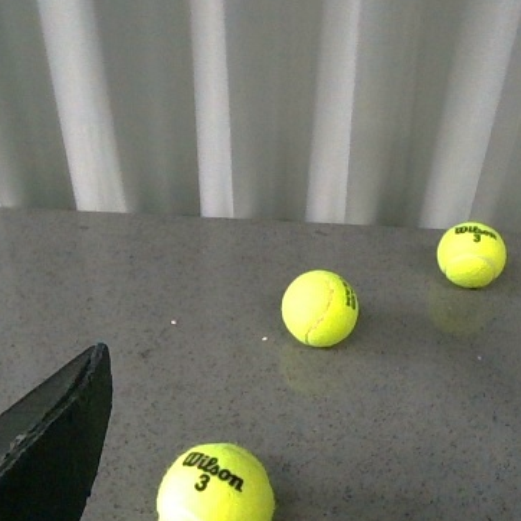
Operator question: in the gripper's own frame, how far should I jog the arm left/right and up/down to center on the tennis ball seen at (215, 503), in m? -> In gripper coordinates, pointing the fingers straight at the tennis ball seen at (215, 503) calls for a shift of 0.047 meters left and 0.207 meters down.
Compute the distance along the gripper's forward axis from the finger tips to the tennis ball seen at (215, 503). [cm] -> The tennis ball seen at (215, 503) is 12.4 centimeters ahead.
